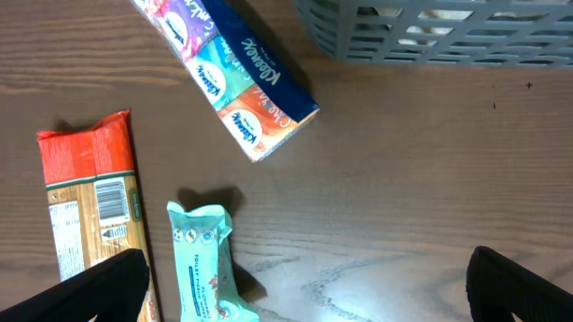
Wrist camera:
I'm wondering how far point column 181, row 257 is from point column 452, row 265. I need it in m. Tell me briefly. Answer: Straight line: 0.262 m.
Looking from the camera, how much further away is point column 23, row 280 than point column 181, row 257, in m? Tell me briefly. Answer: That's about 0.054 m.
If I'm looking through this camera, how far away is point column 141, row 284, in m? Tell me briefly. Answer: Point column 141, row 284 sits about 0.090 m away.
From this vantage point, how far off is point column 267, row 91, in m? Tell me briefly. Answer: Estimated at 0.257 m.
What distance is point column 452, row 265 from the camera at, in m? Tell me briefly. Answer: It's about 0.297 m away.
